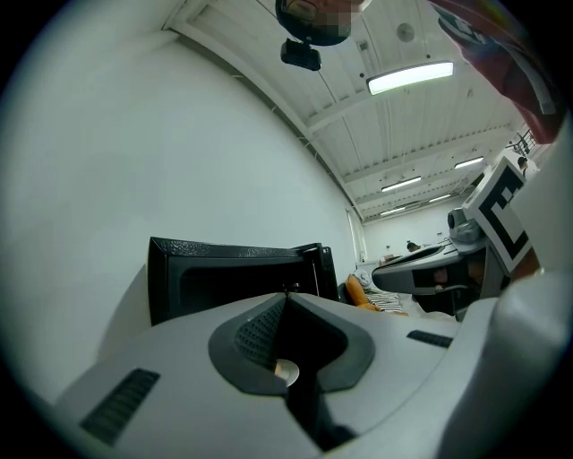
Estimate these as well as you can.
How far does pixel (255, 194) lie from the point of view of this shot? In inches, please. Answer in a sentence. Pixel (255, 194) is at a depth of 35.5 inches.
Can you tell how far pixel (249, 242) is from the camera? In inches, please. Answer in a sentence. Seen from the camera, pixel (249, 242) lies at a depth of 30.0 inches.
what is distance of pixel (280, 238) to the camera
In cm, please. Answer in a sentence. Pixel (280, 238) has a depth from the camera of 100.3 centimetres.
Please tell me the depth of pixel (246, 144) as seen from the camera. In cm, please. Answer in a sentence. In camera coordinates, pixel (246, 144) has a depth of 93.2 centimetres.
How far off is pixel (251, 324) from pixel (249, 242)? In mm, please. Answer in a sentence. Going straight from pixel (249, 242) to pixel (251, 324) covers 720 millimetres.
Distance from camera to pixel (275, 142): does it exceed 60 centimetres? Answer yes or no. yes
